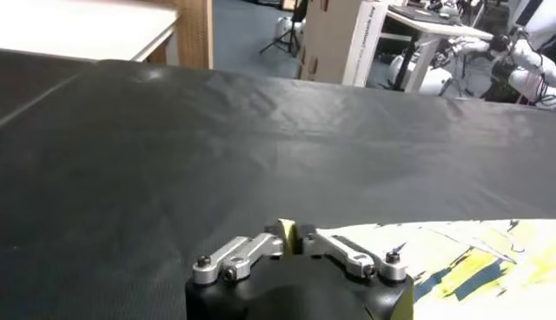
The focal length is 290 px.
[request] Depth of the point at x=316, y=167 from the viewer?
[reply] The depth is 33.9 cm.
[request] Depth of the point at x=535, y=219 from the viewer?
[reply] The depth is 31.6 cm.
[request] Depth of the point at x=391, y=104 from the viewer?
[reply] The depth is 51.3 cm.
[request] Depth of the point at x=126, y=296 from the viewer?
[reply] The depth is 19.4 cm.
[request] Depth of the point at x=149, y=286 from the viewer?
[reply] The depth is 20.1 cm.
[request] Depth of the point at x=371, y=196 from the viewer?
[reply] The depth is 31.1 cm.
